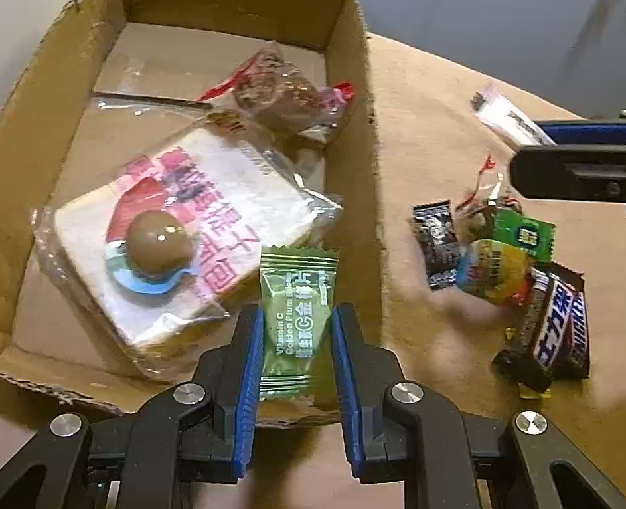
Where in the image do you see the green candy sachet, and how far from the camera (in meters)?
(297, 314), 0.121 meters

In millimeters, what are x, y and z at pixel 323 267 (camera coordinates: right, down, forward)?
(3, 4, 127)

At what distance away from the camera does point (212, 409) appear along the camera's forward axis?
0.08 m

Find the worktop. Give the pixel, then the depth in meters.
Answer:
(439, 115), 0.280 meters

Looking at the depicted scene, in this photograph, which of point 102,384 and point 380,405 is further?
point 102,384

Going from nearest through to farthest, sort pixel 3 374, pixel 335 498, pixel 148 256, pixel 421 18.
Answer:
pixel 3 374
pixel 148 256
pixel 335 498
pixel 421 18

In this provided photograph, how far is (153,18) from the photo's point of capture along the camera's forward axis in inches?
9.48

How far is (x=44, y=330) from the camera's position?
15.9cm

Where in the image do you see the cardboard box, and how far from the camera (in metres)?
(358, 51), 0.206 metres

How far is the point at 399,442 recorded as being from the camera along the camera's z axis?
72 mm

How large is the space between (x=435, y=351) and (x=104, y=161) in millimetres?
209

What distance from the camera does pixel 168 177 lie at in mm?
167

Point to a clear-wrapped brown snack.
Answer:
(286, 95)

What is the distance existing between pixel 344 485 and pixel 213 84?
238 mm

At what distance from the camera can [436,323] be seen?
0.717 feet

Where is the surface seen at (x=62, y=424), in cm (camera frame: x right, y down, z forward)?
(-4.9, 3.5, 6.5)

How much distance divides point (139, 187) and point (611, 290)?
1.109 feet

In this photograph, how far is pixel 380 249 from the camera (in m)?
0.15

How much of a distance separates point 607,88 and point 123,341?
3.357ft

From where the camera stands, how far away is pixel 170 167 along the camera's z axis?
169 millimetres
